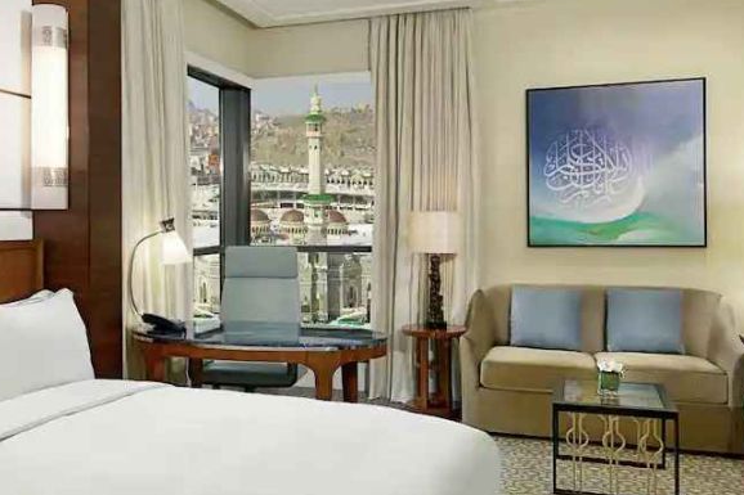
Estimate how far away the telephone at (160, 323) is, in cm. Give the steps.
Opposite edges: (140, 317), (185, 330)
True span parallel to the image plane ≈ 26.2 cm
Span in pixels = sqrt((185 - 140)^2 + (330 - 317)^2) = 47 px
Focal length ≈ 660 px
Distance from the camera = focal length * true span / span in pixels = 660 * 26.2 / 47 = 367.9 cm
